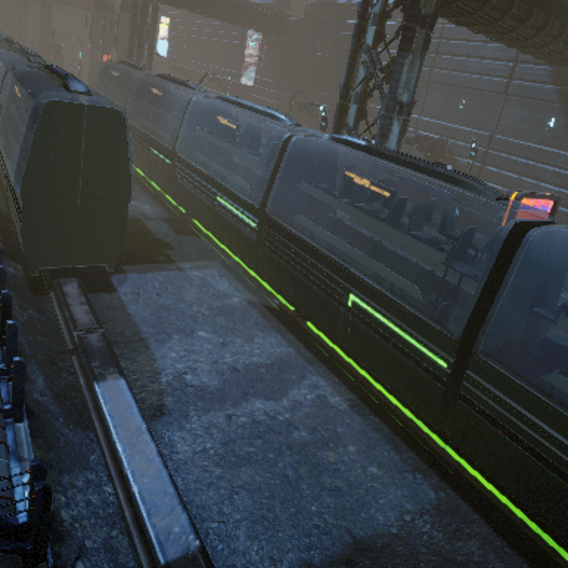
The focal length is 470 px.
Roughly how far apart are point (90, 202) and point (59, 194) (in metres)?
0.82

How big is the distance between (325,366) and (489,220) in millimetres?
18732

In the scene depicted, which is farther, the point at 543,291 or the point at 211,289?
the point at 211,289

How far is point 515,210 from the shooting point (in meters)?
12.4

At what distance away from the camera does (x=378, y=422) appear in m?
12.2

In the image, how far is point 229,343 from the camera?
14188 millimetres

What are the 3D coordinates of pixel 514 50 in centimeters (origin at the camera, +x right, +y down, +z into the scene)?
(1321, -1338, 2479)

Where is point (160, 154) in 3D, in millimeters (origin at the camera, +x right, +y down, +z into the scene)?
(-6105, -6531, 23264)

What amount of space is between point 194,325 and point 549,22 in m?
18.2

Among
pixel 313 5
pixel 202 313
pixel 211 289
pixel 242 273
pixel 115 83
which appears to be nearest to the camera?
pixel 202 313

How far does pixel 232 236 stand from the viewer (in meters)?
17.7

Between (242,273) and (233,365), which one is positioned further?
(242,273)

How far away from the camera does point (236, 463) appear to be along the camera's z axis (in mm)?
10224

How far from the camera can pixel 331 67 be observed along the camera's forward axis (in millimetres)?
38338

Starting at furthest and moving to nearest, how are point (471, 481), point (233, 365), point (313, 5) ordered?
point (313, 5) > point (233, 365) > point (471, 481)

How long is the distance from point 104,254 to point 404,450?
995cm

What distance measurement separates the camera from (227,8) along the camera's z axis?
130 ft

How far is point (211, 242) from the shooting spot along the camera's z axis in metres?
20.7

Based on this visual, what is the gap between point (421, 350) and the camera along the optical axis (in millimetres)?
10464

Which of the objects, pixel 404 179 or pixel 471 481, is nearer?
pixel 471 481

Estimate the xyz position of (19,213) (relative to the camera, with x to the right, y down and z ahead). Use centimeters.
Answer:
(-693, -195, 1285)

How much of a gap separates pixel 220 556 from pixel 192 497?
1235 mm

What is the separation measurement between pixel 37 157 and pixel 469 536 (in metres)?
13.1
